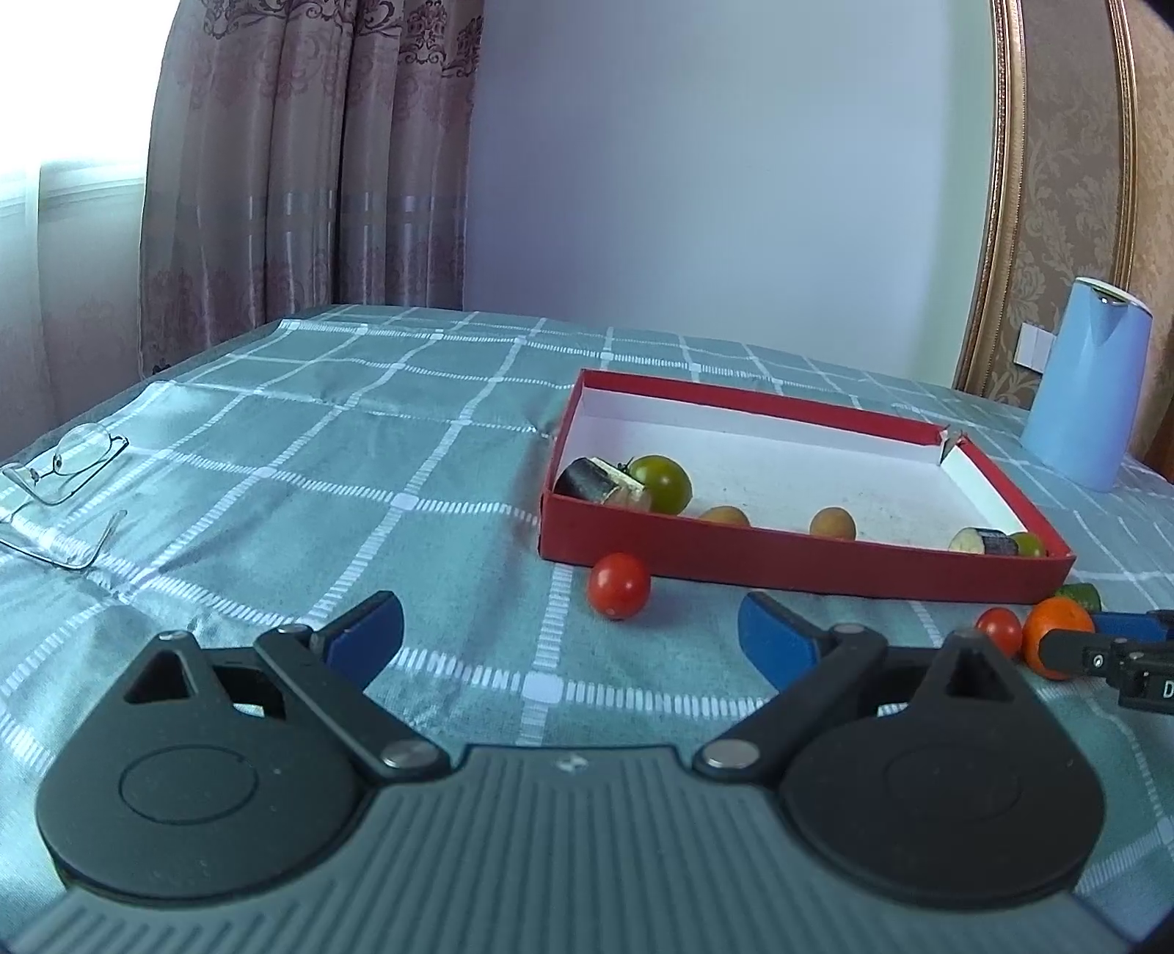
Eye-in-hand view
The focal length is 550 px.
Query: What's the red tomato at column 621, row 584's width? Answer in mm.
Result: About 24 mm.
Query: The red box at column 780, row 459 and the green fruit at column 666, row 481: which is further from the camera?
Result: The red box.
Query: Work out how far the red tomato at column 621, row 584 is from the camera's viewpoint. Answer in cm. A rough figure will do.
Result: About 21 cm.
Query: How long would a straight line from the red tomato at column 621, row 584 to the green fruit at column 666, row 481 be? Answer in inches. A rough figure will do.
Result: About 3 in.
